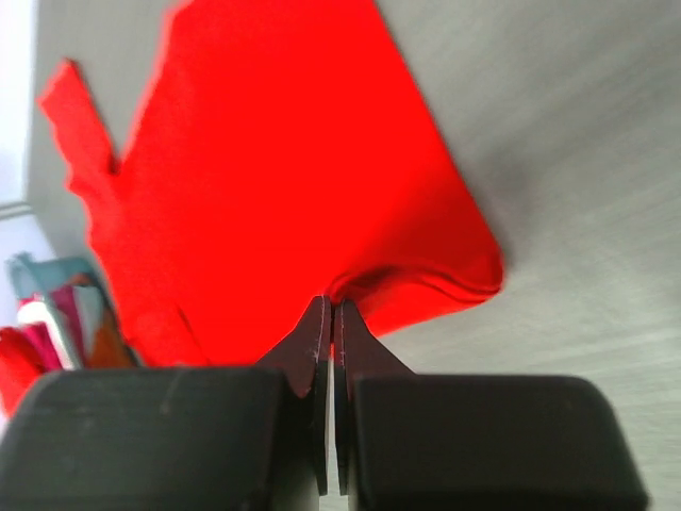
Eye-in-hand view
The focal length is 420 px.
Find the depth of pixel (128, 91). Reply in plain English.
Answer:
In this image, the depth of pixel (128, 91) is roughly 39.5 cm.
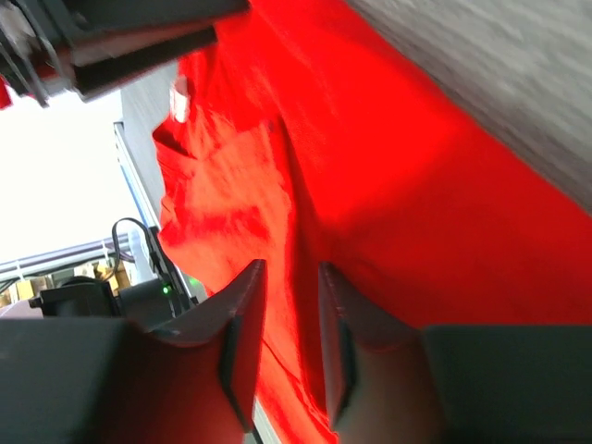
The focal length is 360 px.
Find the depth of pixel (512, 71). Reply in plain English.
Answer:
In this image, the depth of pixel (512, 71) is roughly 8.2 cm.
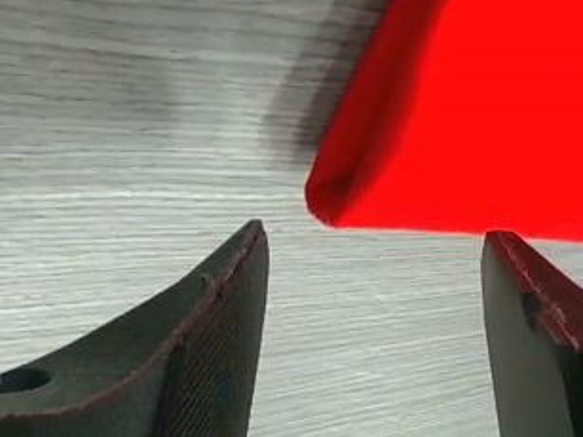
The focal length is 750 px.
Find the depth of pixel (160, 57). Reply in plain English.
Answer:
In this image, the depth of pixel (160, 57) is roughly 15.0 cm.
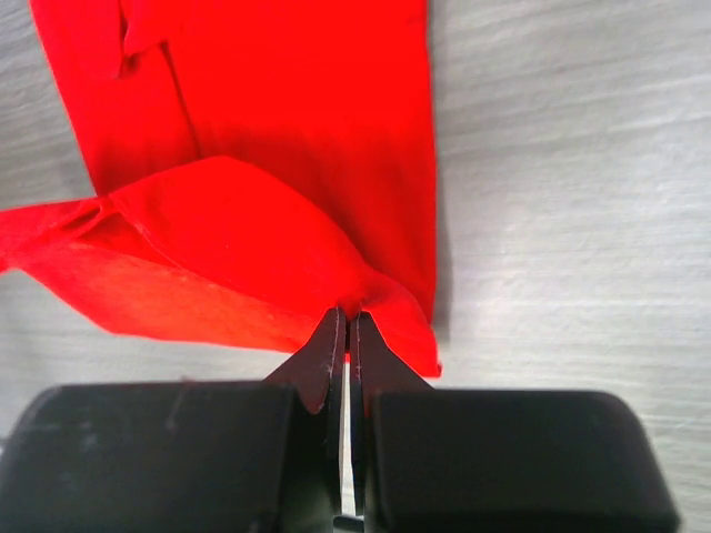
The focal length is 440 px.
Find the depth of pixel (437, 322). Reply in plain English.
Answer:
In this image, the depth of pixel (437, 322) is roughly 25.3 cm.
